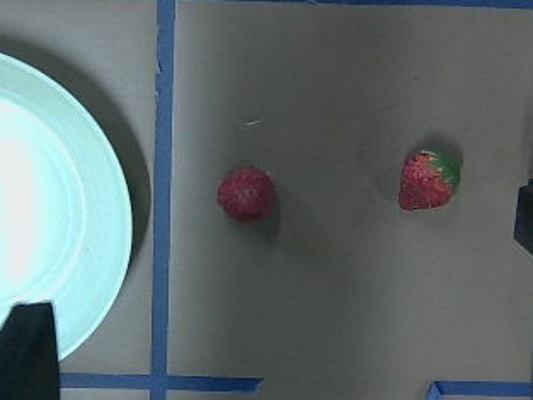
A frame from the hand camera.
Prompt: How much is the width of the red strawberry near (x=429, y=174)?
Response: Maybe 3.1 cm.

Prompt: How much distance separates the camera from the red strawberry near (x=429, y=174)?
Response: The depth is 43.0 cm.

